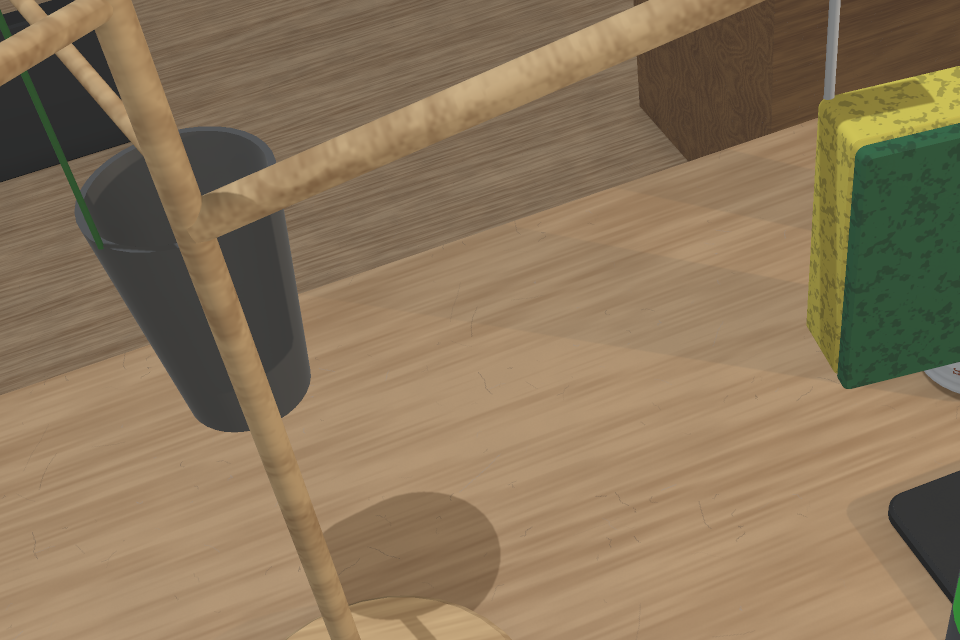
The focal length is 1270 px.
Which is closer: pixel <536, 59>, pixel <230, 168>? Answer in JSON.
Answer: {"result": "pixel <536, 59>"}
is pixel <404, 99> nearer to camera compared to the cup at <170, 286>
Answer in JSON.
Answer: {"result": false}
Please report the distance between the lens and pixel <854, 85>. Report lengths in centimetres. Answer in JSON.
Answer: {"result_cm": 168.1}
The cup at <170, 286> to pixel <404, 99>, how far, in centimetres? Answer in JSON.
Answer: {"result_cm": 183.6}
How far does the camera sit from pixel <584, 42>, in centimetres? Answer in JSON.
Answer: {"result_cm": 32.8}
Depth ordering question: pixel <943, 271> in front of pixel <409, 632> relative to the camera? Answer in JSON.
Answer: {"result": true}
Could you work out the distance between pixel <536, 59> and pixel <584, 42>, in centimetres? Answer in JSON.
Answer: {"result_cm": 1.3}
